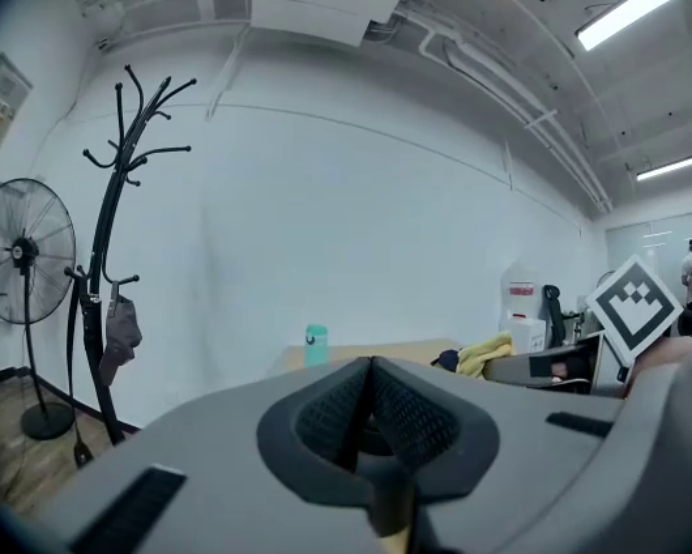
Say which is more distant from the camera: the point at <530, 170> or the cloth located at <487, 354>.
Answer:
the point at <530, 170>
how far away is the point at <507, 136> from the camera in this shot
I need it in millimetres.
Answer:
1695 mm
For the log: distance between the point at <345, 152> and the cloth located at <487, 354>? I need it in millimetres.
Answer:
1344 mm
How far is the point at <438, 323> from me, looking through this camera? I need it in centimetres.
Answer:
131.3 cm
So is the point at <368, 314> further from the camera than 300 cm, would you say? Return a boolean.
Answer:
false
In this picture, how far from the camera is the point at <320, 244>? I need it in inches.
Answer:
44.1 in
